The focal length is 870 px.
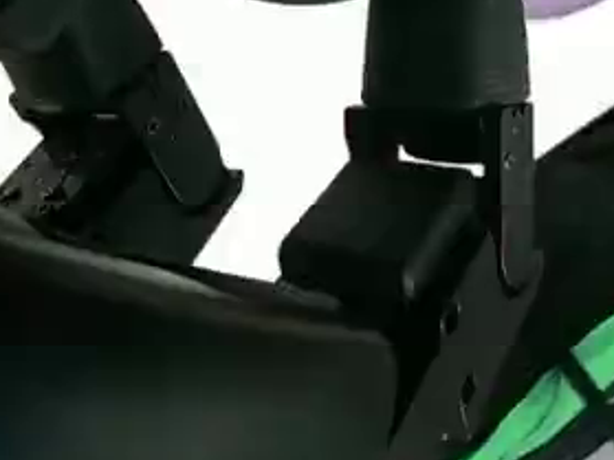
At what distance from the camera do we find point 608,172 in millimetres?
1004

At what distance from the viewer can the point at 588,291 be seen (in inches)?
36.97

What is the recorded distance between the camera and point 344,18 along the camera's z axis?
14.53 inches

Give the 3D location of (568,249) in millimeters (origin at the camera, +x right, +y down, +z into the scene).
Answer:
(299, 23, 965)

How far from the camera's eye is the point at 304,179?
47.1 cm

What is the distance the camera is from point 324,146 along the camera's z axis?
0.453 metres

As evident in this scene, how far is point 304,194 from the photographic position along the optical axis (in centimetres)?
48.7

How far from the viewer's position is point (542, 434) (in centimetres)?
100.6

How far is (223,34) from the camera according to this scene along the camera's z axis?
0.336m

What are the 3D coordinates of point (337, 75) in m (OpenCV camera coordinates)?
(0.015, -0.073, 0.404)

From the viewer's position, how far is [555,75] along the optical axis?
21.29 inches

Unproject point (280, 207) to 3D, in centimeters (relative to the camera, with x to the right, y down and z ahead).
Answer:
(-1.3, -1.3, 48.4)
